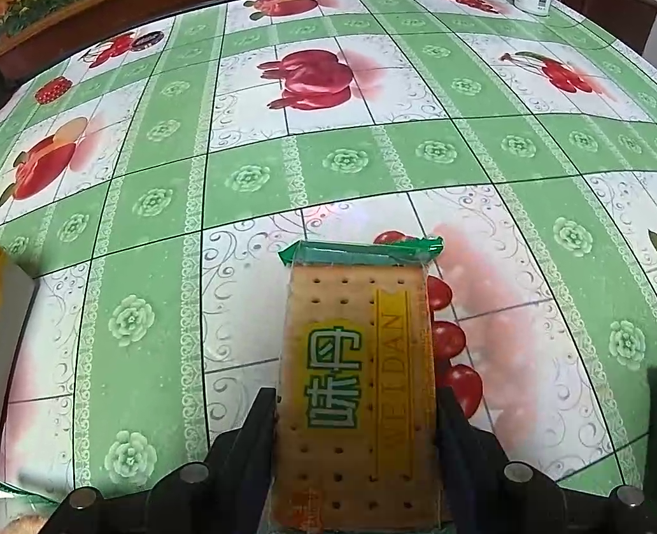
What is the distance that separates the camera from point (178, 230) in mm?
172

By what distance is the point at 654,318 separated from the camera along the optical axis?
12.9cm

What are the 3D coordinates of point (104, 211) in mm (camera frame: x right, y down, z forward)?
(-120, -31, 185)

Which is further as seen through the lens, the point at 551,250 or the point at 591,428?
the point at 551,250

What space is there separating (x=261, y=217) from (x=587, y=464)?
16.4 cm

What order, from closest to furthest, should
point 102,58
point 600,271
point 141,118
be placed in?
point 600,271
point 141,118
point 102,58

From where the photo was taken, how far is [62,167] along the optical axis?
8.55 inches

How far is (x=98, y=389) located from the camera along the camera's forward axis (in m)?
0.130

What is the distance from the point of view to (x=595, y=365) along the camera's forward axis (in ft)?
0.399

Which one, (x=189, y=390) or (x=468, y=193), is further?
(x=468, y=193)

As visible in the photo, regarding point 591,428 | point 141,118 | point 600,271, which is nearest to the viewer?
point 591,428

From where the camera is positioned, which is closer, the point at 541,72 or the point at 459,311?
the point at 459,311

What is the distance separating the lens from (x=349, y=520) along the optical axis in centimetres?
8.4

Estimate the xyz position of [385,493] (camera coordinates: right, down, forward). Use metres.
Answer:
(0.014, 0.057, 0.087)

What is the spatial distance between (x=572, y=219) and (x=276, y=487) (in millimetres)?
172

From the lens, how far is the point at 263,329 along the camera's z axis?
140 millimetres

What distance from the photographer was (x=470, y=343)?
0.131m

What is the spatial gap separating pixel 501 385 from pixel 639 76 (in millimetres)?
370

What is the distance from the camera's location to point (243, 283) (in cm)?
15.2

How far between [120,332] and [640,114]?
38.2cm

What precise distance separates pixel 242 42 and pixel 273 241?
23.2cm

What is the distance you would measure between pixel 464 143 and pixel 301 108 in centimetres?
9.7

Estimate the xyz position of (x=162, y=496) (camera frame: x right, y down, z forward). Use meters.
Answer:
(-0.035, 0.046, 0.065)
